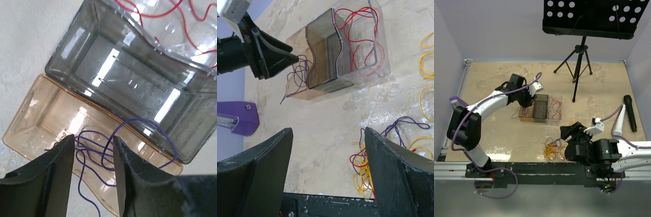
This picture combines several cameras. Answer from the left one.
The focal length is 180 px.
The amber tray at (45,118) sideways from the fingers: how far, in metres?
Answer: left by 0.066 metres
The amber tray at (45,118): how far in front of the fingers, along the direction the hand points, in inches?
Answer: around 2.6 inches
